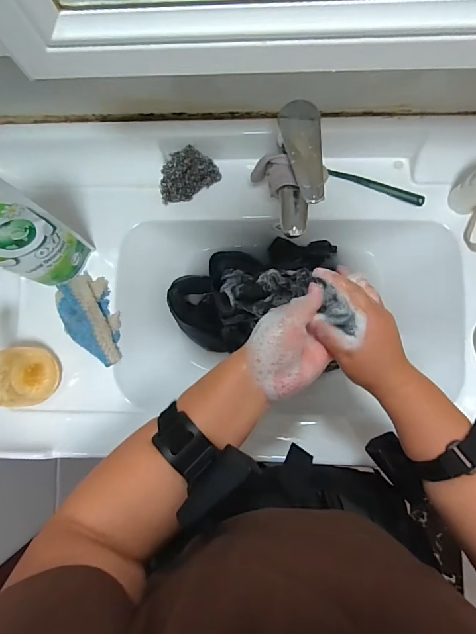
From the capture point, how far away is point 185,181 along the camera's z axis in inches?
20.33

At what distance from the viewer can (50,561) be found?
0.819ft

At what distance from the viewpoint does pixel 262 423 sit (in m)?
0.504

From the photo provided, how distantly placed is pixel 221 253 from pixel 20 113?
34.2 cm

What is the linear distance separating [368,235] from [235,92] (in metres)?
0.287

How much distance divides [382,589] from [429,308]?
412 millimetres

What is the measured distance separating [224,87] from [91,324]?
36.4cm

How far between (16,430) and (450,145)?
735mm

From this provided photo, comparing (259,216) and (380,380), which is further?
(259,216)

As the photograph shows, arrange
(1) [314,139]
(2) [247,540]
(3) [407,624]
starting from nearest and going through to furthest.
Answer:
(3) [407,624]
(2) [247,540]
(1) [314,139]

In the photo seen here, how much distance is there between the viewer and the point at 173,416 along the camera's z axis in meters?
0.327

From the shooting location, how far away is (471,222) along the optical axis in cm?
52.8

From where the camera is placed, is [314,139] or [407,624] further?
[314,139]

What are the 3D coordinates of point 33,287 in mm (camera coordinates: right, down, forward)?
(-309, -45, 559)

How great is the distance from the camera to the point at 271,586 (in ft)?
0.783

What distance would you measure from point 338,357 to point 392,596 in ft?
0.617

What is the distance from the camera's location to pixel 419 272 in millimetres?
563

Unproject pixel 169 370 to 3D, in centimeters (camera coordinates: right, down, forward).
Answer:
(-10.8, 8.4, 58.1)

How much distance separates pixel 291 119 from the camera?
38.7 centimetres

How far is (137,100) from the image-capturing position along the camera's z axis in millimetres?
492

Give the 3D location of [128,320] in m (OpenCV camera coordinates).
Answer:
(-0.164, 0.005, 0.558)

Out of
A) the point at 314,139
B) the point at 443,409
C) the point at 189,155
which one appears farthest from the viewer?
the point at 189,155

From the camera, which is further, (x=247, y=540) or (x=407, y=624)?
(x=247, y=540)
